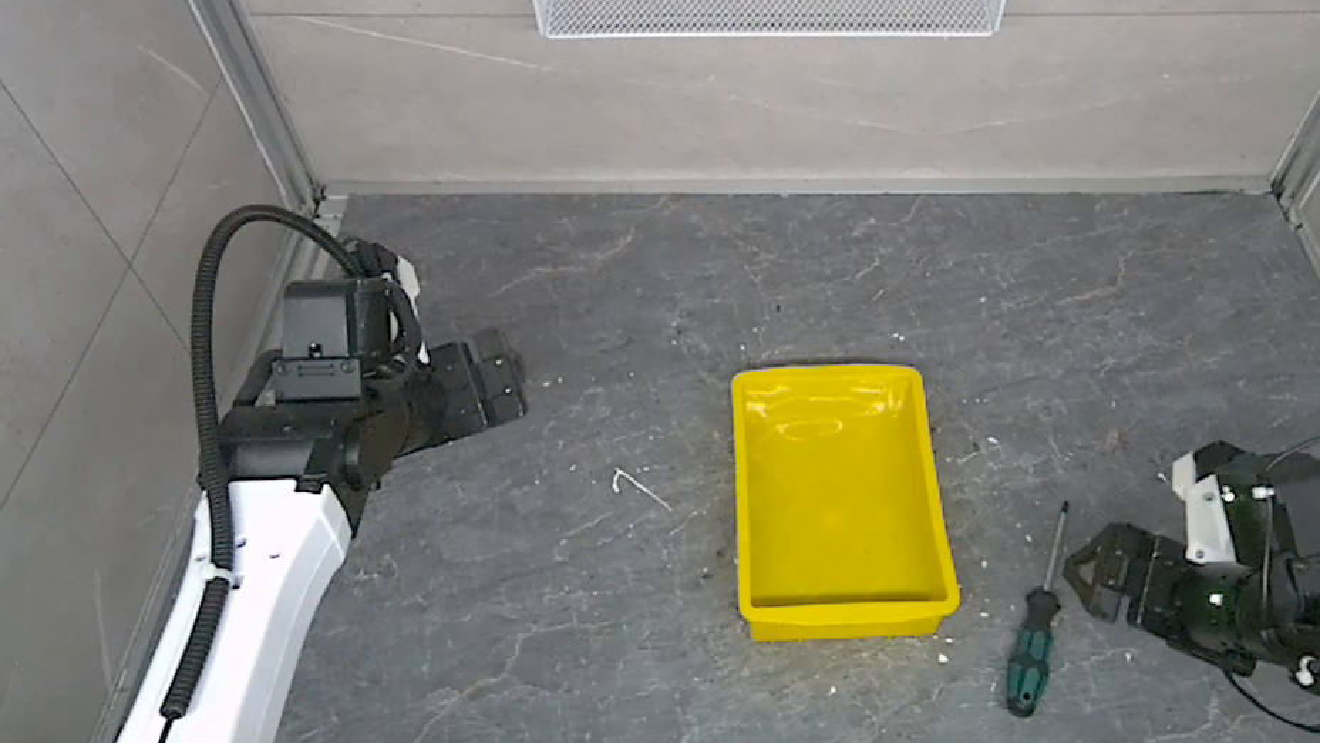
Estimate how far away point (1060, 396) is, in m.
1.055
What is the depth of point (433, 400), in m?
0.700
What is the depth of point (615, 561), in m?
0.938
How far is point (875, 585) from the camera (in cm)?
91.5
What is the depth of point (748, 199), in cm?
122.8
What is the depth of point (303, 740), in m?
0.836
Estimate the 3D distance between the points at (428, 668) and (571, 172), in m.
0.598
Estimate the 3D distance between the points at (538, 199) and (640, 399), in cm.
31.3
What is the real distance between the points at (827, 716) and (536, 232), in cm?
62.1
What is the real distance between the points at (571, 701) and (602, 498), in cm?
18.5
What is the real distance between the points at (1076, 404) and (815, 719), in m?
0.412
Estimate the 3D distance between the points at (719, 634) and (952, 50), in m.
0.648
